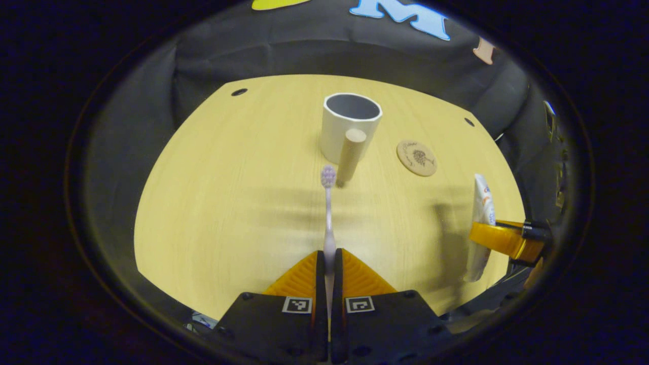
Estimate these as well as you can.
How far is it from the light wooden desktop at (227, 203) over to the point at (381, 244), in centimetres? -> around 23.6 cm
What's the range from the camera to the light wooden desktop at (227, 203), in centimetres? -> around 21.6 cm
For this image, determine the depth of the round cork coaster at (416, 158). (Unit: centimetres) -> around 29.3 cm
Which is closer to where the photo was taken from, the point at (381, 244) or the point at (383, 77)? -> the point at (381, 244)
